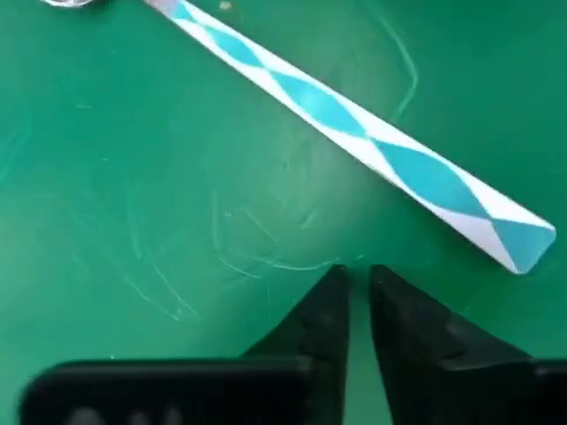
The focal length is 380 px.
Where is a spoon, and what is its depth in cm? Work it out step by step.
Position in the image: (354, 130)
Opposite edges: (196, 41), (543, 254)
Size in the image = √((543 - 196)² + (254 - 41)²) = 407 px
Real size ≈ 12.0 cm
Distance from the camera = focal length × real size / size in the image = 380 × 12.0 / 407 = 11.2 cm
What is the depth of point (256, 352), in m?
0.06
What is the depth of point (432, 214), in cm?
11.0
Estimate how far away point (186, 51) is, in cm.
12.2
